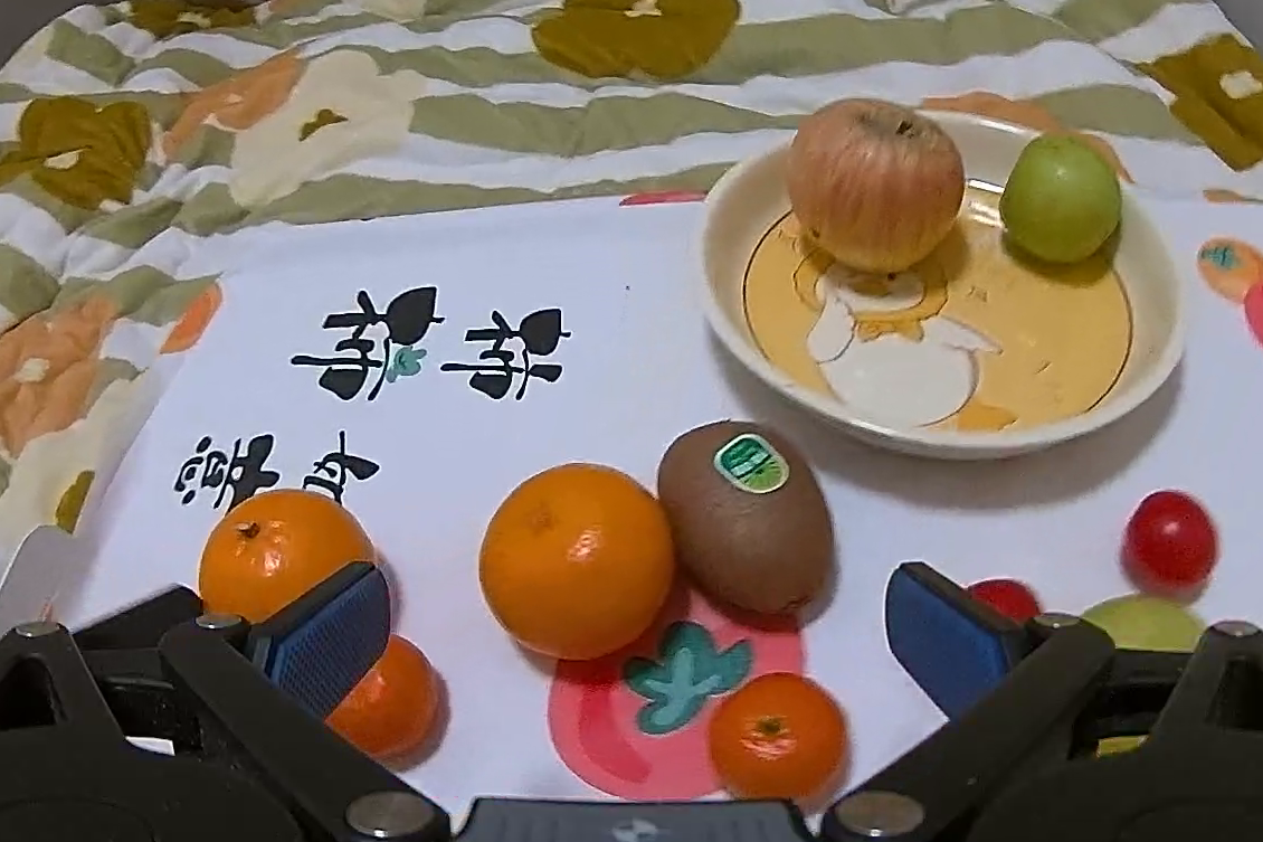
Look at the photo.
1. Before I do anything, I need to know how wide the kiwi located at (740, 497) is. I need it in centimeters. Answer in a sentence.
For the kiwi located at (740, 497), the width is 4.6 cm.
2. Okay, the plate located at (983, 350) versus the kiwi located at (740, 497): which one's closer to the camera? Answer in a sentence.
Between the plate located at (983, 350) and the kiwi located at (740, 497), the lens is nearest to the kiwi.
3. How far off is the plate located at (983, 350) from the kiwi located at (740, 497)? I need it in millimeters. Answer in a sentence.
The plate located at (983, 350) lies at a distance from the kiwi located at (740, 497) of about 129 mm.
